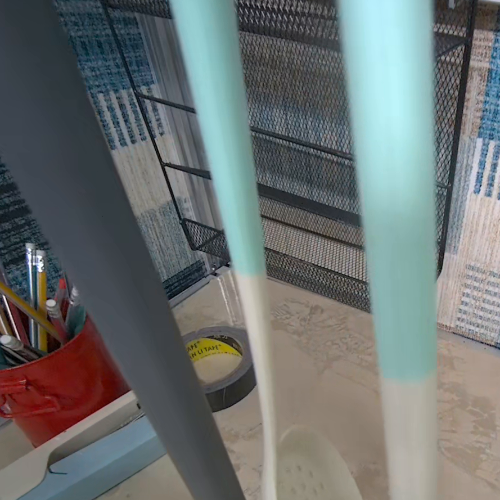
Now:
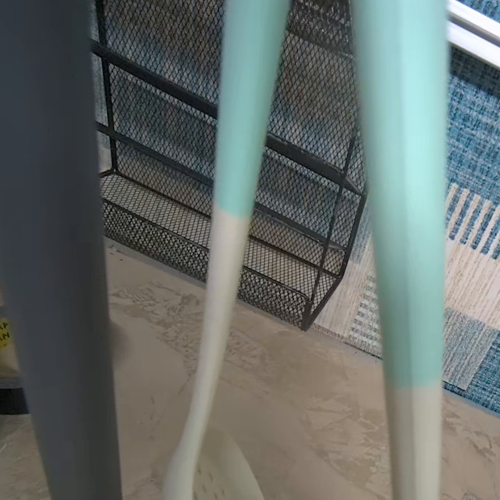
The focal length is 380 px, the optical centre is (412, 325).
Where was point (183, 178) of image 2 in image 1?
[299, 206]
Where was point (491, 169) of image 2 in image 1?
out of view
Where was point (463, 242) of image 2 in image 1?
out of view
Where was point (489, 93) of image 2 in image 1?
out of view
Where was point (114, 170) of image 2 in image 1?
hidden
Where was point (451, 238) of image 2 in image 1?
out of view
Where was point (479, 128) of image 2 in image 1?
out of view
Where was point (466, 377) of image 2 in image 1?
out of view
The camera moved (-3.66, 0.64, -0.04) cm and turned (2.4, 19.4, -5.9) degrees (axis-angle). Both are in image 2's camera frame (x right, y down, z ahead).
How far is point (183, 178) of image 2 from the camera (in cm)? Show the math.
Match in image 1: (299, 206)
Lens distortion: small, but non-square pixels can throw off triangulation
Depth by eye ≈ 49.1 cm
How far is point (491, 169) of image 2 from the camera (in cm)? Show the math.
Match in image 1: out of view, so can't triangulate
Depth by eye ≈ 43.9 cm
